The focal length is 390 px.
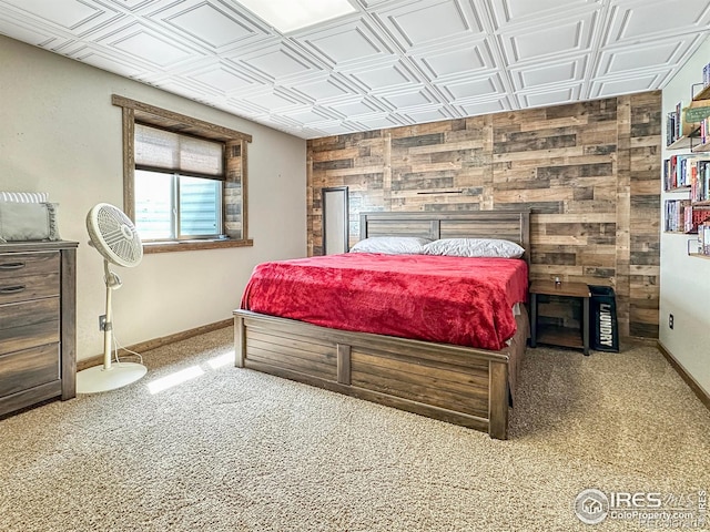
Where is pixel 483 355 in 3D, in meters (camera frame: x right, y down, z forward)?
(0.68, 0.47, 2.07)

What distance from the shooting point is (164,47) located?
2.70 m

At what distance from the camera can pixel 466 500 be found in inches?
62.0

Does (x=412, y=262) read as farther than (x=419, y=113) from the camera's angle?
No

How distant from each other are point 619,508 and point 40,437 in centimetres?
274

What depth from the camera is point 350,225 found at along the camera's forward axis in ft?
17.5

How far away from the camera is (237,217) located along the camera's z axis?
14.9 ft

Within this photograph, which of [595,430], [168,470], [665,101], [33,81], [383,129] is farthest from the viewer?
[383,129]

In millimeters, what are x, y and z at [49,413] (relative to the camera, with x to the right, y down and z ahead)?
(-1805, 874, 2303)

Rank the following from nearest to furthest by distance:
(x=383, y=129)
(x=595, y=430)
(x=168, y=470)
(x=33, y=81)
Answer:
(x=168, y=470), (x=595, y=430), (x=33, y=81), (x=383, y=129)

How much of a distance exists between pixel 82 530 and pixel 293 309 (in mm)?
1614

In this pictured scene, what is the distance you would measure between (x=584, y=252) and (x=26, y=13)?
15.6 ft

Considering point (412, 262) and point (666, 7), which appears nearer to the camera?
point (666, 7)

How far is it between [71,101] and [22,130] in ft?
1.40

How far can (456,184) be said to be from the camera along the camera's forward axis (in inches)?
180

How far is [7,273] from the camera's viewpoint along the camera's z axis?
219cm

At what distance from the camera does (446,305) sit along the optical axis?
87.7 inches

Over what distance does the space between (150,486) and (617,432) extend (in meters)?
2.32

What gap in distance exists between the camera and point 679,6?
7.24ft

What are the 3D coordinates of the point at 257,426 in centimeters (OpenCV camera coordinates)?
(-54, 89, 217)

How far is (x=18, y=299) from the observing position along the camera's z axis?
7.36 feet

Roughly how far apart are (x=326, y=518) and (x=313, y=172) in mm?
4719
